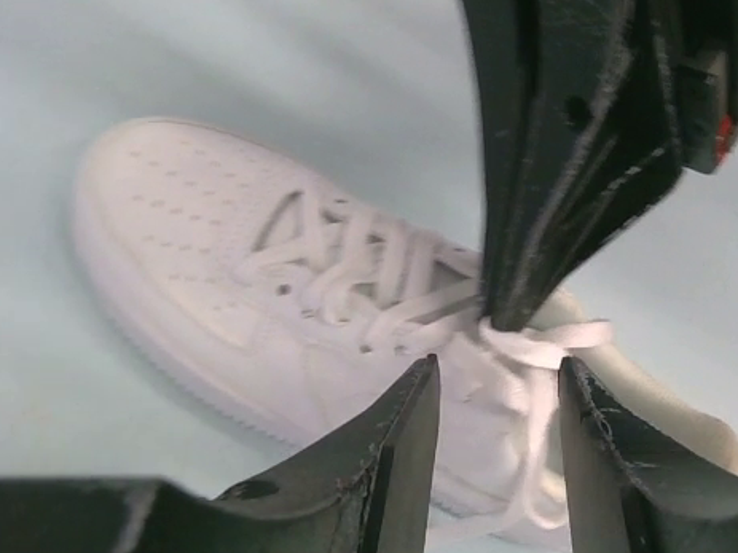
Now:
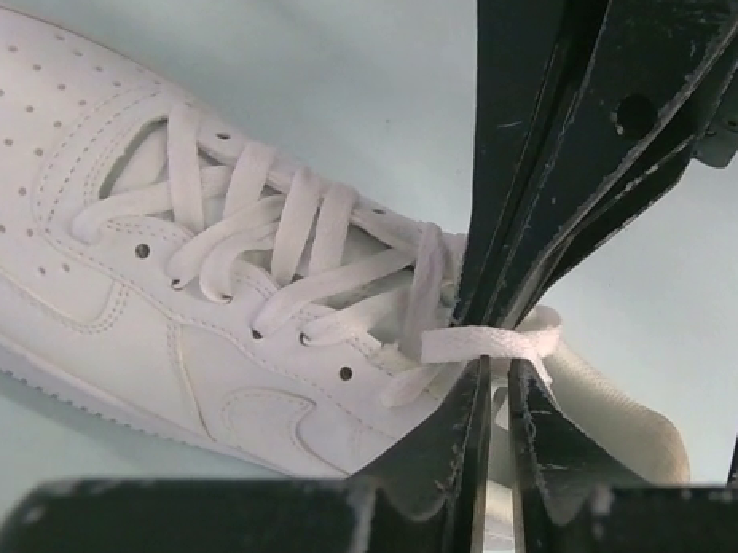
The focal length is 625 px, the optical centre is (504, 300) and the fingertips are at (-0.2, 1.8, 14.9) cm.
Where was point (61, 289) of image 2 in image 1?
[228, 322]
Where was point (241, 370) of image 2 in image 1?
[355, 379]
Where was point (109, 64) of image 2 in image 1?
[261, 157]
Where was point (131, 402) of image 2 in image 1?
[275, 411]
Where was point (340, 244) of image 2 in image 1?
[427, 276]
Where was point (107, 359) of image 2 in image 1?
[259, 376]
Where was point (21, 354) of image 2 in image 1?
[200, 376]
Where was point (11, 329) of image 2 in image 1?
[194, 355]
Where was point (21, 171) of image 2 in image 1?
[203, 236]
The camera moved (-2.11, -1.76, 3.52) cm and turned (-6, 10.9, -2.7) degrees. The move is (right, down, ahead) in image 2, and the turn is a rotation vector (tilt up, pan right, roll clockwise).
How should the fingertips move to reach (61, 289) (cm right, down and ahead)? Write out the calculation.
Match in image 1: (228, 322)
Lens distortion: small
Corrected for the turn = (228, 322) rotated by (6, -10.9, 2.7) degrees = (70, 237)
Disparity in y = 237 - 289 = -52 px
Pixels from centre = 237 - 300 = -63 px
Depth = (focal length × move down - pixels from centre × move ahead) / disparity = (625 × (-1.76) - (-63) × 3.52) / (-52) = (-1100 - (-221.76)) / (-52) = -878.24 / (-52) = 16.9 cm
Right of the camera ≈ -12.2 cm
Down from the camera ≈ -0.3 cm
Offset = (right, down, depth) - fingertips = (-12.2, -0.3, 16.9) - (-0.2, 1.8, 14.9) = (-12.0, -2.1, 2.0) cm
Would the fingertips close on that exact spot? no
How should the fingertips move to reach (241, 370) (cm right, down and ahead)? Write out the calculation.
Match in image 1: (355, 379)
Lens distortion: small
Corrected for the turn = (355, 379) rotated by (6, -10.9, 2.7) degrees = (221, 306)
Disparity in y = 306 - 370 = -64 px
Pixels from centre = 306 - 300 = 6 px
Depth = (focal length × move down - pixels from centre × move ahead) / disparity = (625 × (-1.76) - 6 × 3.52) / (-64) = (-1100 - 21.12) / (-64) = -1121.12 / (-64) = 17.5 cm
Right of the camera = (x - centre x) × depth / focal length = (241 - 504) × 17.5 / 625 = -7.4 cm
Down from the camera = (y - centre y) × depth / focal length = (370 - 300) × 17.5 / 625 = 2.0 cm
Offset = (right, down, depth) - fingertips = (-7.4, 2.0, 17.5) - (-0.2, 1.8, 14.9) = (-7.2, 0.2, 2.6) cm
Would the fingertips close on that exact spot? no
